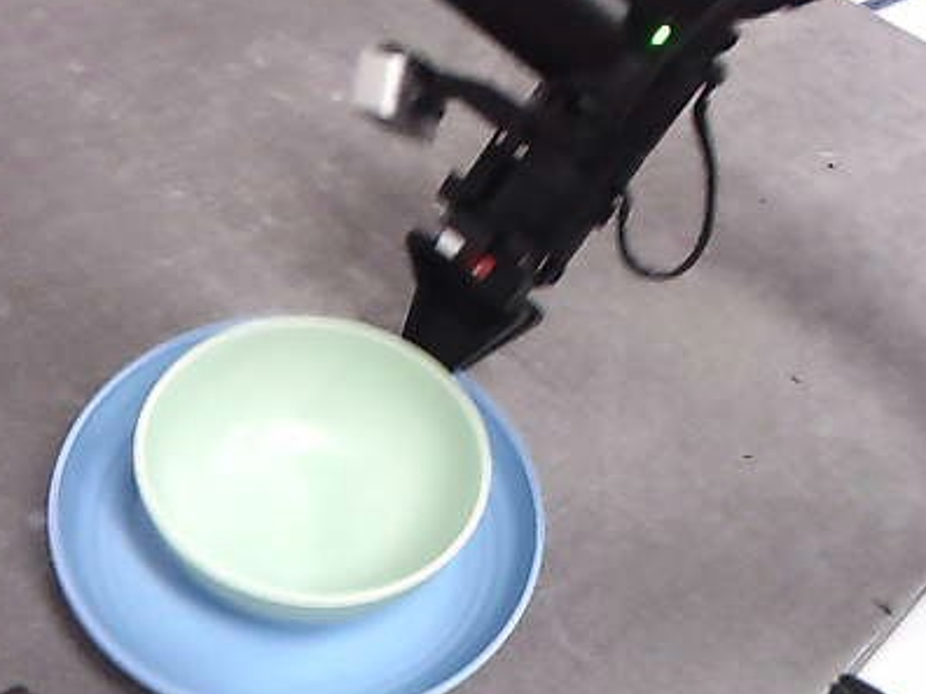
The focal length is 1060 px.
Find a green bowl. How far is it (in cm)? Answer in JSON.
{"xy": [314, 466], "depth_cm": 48.9}
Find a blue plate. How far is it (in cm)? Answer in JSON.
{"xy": [237, 667], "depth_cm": 42.7}
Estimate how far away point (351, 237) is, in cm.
65.4
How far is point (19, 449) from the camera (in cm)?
50.0
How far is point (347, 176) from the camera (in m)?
0.69
